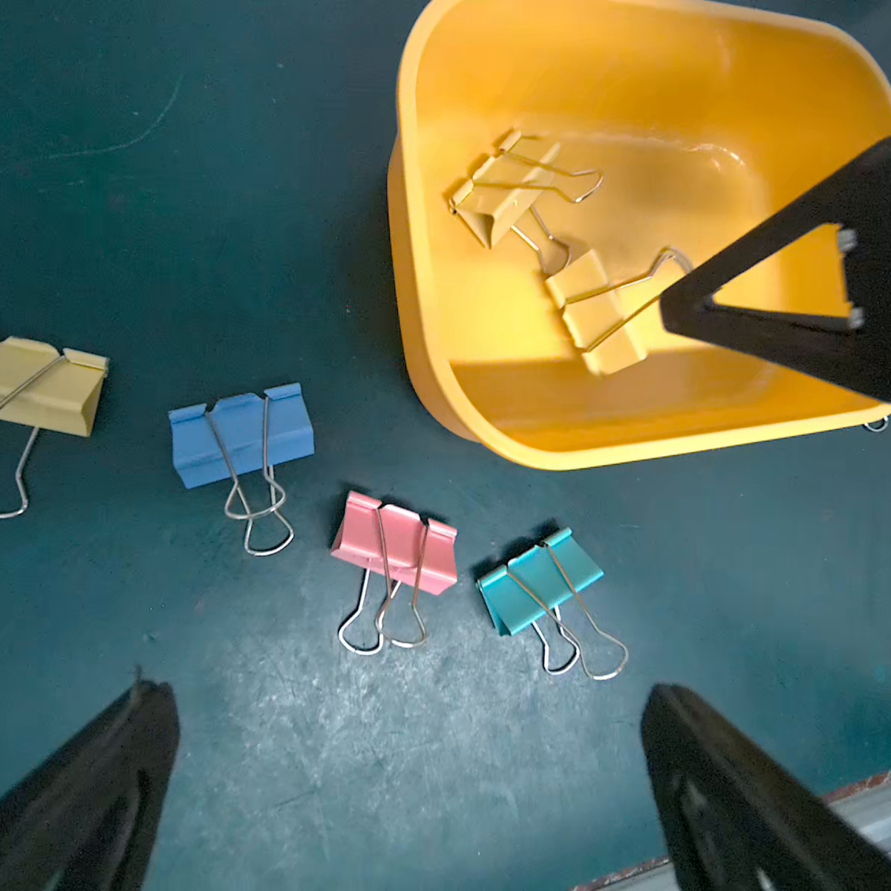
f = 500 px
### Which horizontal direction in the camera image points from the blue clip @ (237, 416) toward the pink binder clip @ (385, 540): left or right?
right

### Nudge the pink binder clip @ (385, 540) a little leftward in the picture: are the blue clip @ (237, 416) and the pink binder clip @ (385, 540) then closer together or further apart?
closer together

